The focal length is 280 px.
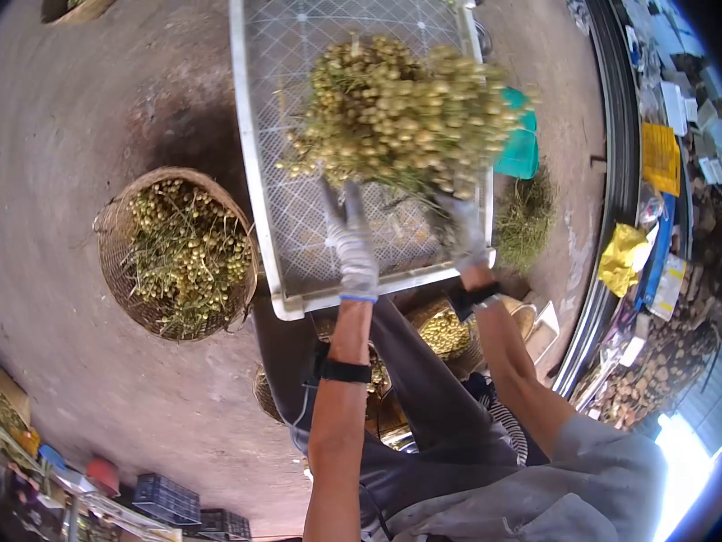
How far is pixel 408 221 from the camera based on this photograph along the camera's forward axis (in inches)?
26.39

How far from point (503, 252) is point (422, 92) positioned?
1.06m

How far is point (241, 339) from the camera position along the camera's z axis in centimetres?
98.3

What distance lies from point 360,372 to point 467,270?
0.795 ft

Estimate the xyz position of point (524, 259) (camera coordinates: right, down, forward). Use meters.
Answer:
(0.793, -0.049, 1.167)

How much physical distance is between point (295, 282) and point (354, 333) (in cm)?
32.1

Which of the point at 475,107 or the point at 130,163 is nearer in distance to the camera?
the point at 475,107

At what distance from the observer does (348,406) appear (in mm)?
311

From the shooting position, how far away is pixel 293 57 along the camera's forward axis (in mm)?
433

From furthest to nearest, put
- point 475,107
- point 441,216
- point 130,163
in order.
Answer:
point 130,163 > point 441,216 > point 475,107

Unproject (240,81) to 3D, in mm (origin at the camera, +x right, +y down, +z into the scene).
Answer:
(-218, -354, 389)

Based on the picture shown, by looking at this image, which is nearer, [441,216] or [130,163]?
[441,216]

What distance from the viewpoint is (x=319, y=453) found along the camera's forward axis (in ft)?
0.90

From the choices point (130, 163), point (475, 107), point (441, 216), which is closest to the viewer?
point (475, 107)

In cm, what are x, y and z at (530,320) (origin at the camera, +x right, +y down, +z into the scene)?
(92.4, 27.2, 128.7)

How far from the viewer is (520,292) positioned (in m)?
1.39

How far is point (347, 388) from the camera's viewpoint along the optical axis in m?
0.32

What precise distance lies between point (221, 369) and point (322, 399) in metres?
0.90

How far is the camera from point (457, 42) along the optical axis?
1.647 ft

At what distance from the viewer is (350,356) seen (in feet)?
1.07

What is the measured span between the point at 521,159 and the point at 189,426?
1.93m

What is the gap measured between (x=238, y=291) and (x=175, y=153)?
496mm
